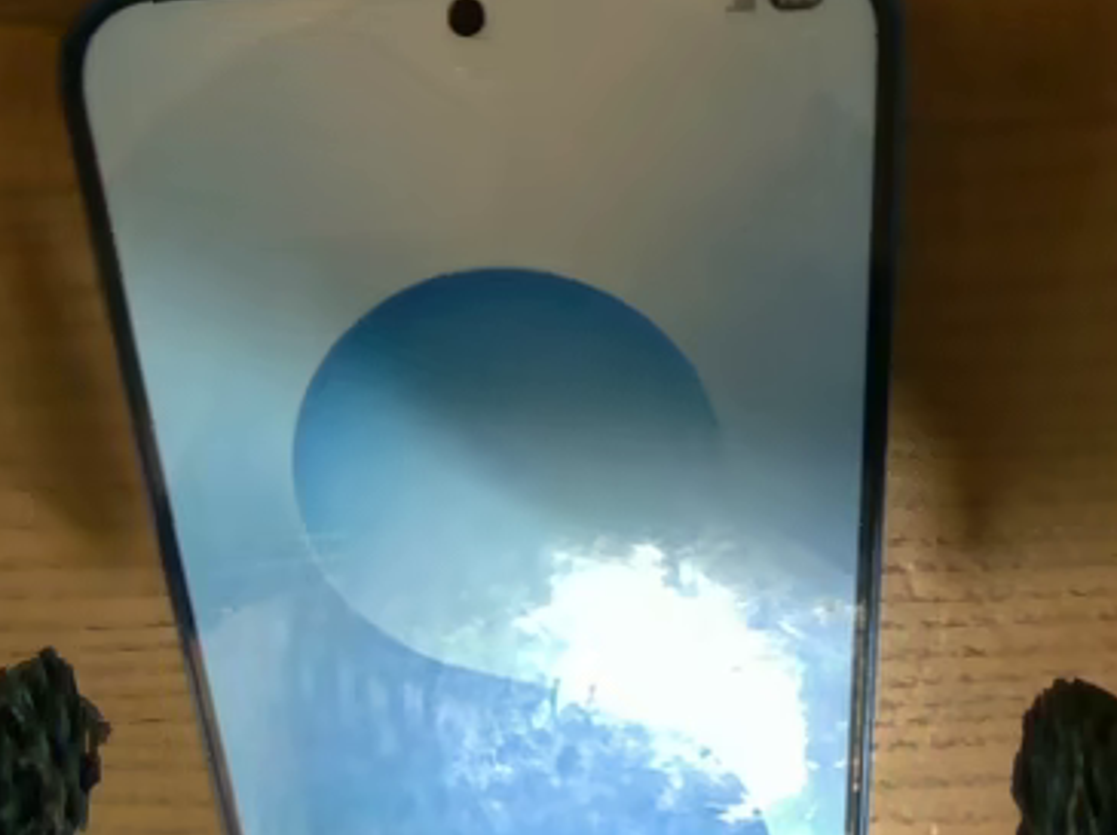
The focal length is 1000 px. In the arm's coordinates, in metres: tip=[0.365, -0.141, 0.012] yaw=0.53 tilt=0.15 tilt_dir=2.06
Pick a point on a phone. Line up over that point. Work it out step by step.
Phone: pixel (546, 815)
Where the gripper would land: (543, 663)
Error right in the picture ≈ 0.000 m
Error up in the picture ≈ -0.021 m
Picture right, in the arm's axes = (cos(yaw), sin(yaw)) = (cos(0.53), sin(0.53)) = (0.863, 0.506)
Picture up, in the arm's axes = (-sin(yaw), cos(yaw)) = (-0.506, 0.863)
Move = error right · picture right + error up · picture up = 0.000 · (0.863, 0.506) + (-0.021) · (-0.506, 0.863) = (0.011, -0.018) m
New position = tip + move = (0.365, -0.141) + (0.011, -0.018) = (0.376, -0.159) m
Distance to move = √(0.011² + (-0.018)²) = 0.021 m
Lined up already (within 0.02 m)? 0.021 ≥ 0.02, so no
